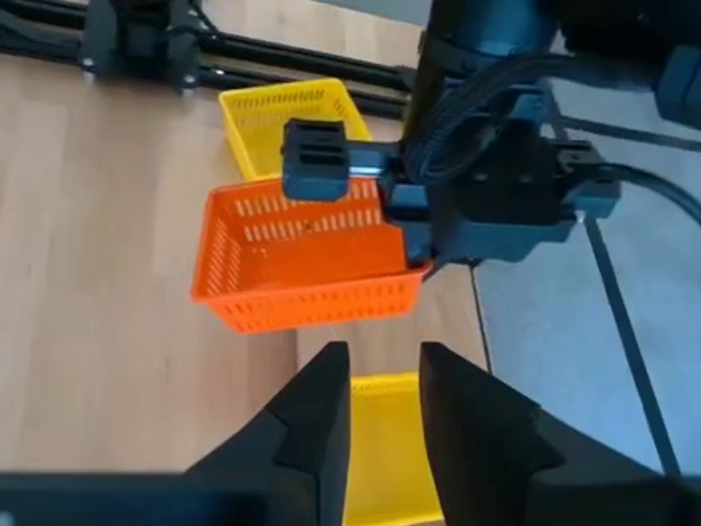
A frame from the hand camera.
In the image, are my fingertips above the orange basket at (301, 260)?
no
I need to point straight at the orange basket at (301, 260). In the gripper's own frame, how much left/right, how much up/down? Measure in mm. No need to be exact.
left: 29 / down: 64
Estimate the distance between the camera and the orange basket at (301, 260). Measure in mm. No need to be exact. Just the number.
395
